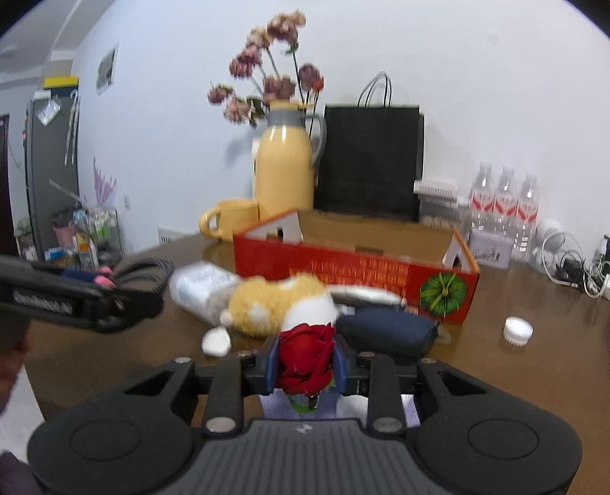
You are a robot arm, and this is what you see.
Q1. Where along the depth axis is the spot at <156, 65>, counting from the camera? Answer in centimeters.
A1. 99.5

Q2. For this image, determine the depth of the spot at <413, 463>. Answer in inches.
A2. 1.7

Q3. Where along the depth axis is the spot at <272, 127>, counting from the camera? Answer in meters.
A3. 0.571

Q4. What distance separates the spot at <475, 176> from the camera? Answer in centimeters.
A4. 58.6

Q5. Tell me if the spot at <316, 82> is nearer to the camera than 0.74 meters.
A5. Yes

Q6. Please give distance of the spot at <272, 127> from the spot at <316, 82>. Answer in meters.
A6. 0.143

